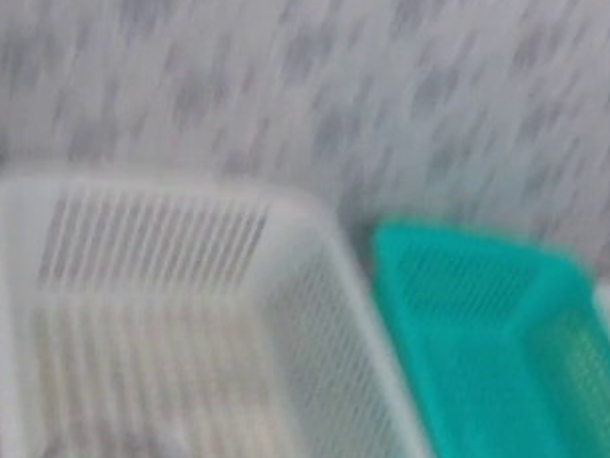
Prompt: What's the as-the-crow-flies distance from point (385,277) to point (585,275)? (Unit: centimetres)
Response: Around 24.9cm

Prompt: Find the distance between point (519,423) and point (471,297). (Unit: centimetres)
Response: Around 13.3cm

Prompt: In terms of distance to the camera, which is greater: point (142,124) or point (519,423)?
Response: Point (519,423)

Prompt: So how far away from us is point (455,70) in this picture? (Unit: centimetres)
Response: Around 61.6cm

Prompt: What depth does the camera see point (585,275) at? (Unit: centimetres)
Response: Around 76.7cm

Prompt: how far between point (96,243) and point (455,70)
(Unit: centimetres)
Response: Around 30.5cm

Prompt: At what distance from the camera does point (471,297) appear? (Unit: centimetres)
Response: Around 77.8cm

